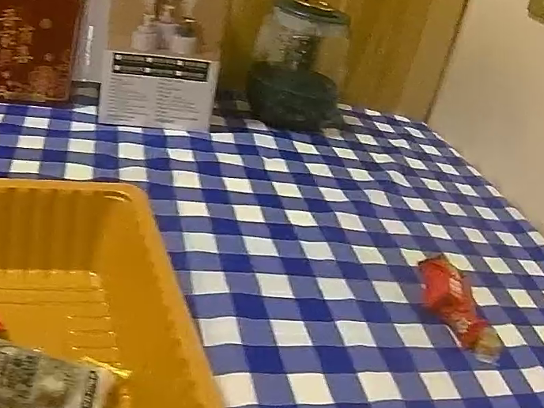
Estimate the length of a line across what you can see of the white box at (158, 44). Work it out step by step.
Real size ≈ 12.7 cm
Opposite edges: (107, 39), (220, 50)
Apparent size = √((220 − 107)² + (50 − 39)²) = 114 px
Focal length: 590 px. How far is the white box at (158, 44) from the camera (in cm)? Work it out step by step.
Depth = focal length × real size / apparent size = 590 × 12.7 / 114 = 65.7 cm
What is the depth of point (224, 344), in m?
0.417
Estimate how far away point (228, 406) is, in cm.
37.0
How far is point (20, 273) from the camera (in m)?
0.437
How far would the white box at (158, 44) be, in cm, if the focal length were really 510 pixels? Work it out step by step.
Depth = focal length × real size / apparent size = 510 × 12.7 / 114 = 56.8 cm
